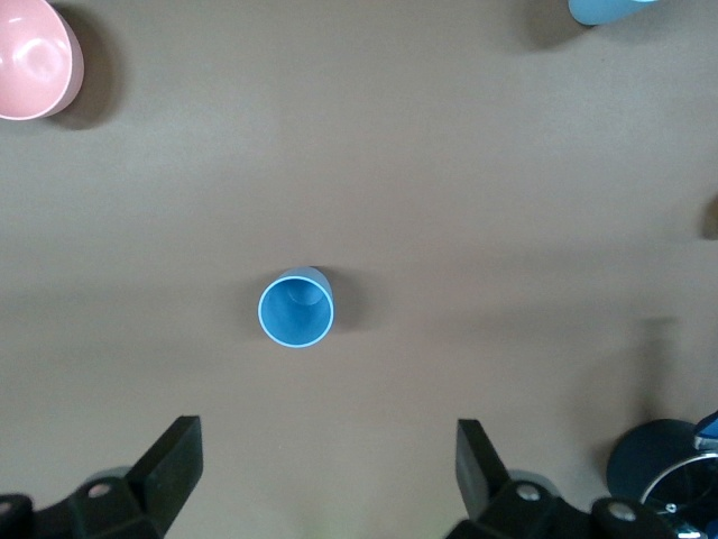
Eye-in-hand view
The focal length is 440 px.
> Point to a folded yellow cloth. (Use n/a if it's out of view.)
n/a
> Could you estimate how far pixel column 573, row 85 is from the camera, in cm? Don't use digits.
forty-nine centimetres
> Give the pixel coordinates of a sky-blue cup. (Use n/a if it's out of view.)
column 296, row 310
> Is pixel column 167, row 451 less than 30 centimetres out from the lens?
yep
